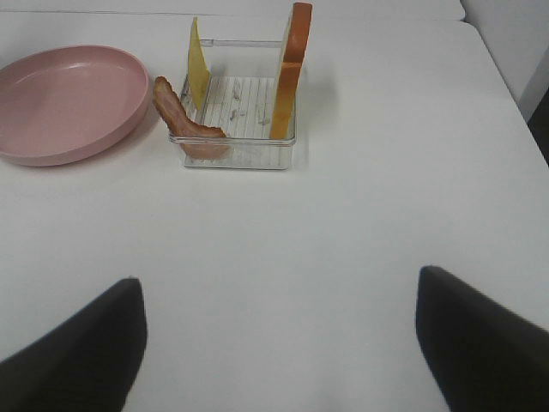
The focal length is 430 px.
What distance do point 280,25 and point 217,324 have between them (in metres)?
0.485

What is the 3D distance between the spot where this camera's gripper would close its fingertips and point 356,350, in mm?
255

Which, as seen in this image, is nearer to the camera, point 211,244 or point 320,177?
point 211,244

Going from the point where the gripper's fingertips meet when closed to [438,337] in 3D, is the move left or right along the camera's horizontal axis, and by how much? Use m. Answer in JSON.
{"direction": "right", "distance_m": 0.041}

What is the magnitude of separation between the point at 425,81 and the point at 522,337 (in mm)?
549

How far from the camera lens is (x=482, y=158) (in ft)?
1.591

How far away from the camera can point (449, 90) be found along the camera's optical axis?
1.852 ft

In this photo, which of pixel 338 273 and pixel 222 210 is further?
pixel 222 210

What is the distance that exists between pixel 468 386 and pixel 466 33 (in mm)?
669

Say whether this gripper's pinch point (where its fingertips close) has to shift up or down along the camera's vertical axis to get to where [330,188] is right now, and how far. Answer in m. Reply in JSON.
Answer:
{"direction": "up", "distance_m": 0.034}

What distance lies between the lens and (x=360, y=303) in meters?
0.373

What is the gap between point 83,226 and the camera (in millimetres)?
428

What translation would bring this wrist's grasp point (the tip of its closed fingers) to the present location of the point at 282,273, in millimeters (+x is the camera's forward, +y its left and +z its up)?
(272, -7, -44)

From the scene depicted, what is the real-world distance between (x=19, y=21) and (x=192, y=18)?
26.9 cm

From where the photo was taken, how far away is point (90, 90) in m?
0.557

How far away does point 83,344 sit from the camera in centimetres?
8.5

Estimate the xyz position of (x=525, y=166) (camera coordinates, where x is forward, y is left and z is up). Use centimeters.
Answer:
(47.7, -27.6, 2.6)

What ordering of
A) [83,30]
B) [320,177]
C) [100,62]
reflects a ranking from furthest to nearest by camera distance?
1. [83,30]
2. [100,62]
3. [320,177]

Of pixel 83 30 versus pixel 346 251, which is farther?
pixel 83 30

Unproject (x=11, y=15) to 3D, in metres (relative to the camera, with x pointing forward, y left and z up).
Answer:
(0.687, 0.418, 0.279)

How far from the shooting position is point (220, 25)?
26.38 inches

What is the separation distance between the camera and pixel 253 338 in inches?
13.91

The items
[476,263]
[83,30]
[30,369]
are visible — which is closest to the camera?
[30,369]

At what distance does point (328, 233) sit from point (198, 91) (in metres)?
0.249

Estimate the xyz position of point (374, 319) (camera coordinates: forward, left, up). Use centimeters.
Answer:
(36.4, -8.4, -10.9)

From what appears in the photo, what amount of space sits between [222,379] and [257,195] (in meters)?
0.186

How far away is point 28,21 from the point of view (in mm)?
674
